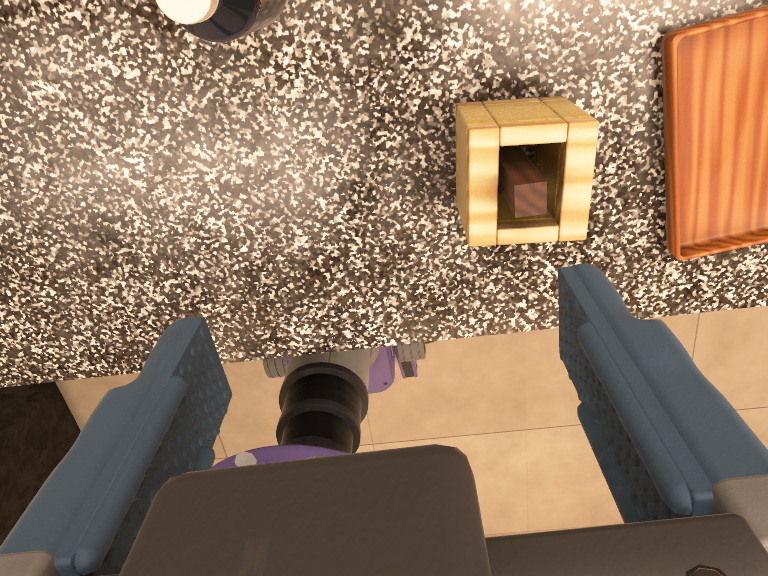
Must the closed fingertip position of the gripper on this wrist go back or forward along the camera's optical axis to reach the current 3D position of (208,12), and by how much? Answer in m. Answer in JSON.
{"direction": "forward", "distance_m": 0.177}

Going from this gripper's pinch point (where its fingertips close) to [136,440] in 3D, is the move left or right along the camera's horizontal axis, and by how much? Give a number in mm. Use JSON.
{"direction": "left", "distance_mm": 49}

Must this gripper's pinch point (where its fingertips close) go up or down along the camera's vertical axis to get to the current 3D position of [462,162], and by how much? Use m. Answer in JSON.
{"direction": "up", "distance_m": 0.123}

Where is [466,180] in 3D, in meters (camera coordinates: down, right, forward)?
(-0.090, 0.069, 0.472)

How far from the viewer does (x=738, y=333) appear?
165.8 cm

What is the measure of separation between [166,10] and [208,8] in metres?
0.025

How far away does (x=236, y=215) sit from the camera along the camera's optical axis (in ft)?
1.925

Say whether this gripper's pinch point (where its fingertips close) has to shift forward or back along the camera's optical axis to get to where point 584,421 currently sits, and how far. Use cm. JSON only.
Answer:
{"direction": "back", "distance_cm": 2.8}

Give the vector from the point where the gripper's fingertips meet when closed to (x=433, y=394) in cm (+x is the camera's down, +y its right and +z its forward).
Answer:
(32.2, 15.5, 162.2)

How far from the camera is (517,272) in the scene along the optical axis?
0.615 metres

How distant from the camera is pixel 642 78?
0.518 m

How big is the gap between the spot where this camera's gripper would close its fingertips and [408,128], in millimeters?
419

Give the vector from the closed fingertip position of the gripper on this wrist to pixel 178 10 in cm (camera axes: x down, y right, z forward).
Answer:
(-17.6, -12.1, 17.5)

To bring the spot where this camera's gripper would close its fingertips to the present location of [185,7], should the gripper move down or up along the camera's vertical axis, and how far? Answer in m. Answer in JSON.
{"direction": "up", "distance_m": 0.177}

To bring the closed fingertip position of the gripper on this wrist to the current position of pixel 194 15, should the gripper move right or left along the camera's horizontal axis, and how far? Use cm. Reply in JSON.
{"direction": "left", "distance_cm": 11.2}

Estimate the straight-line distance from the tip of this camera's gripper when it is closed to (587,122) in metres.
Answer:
0.347

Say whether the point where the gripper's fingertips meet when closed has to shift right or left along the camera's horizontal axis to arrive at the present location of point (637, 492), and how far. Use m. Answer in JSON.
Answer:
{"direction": "right", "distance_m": 0.048}

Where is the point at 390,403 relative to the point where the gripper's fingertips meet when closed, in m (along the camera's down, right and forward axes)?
(0.354, 0.020, 1.641)
